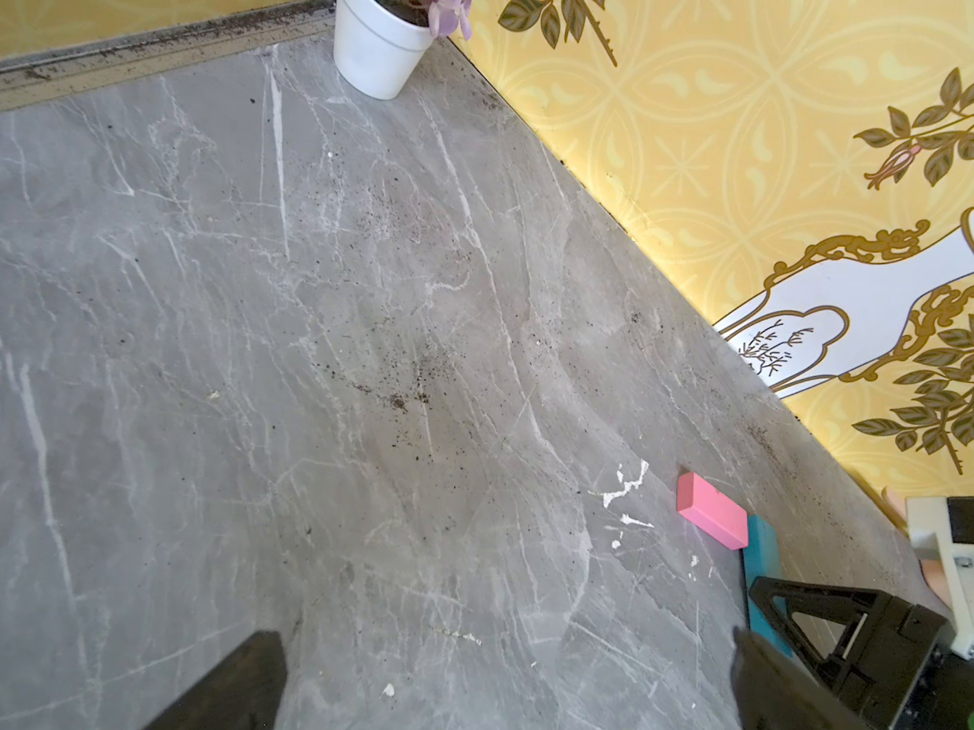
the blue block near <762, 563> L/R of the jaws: right
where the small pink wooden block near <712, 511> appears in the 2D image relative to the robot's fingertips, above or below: above
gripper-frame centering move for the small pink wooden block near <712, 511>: 15 cm right / 13 cm down
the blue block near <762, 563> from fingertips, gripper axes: 19 cm right / 16 cm down / 19 cm forward
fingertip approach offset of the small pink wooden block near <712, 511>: 20 cm
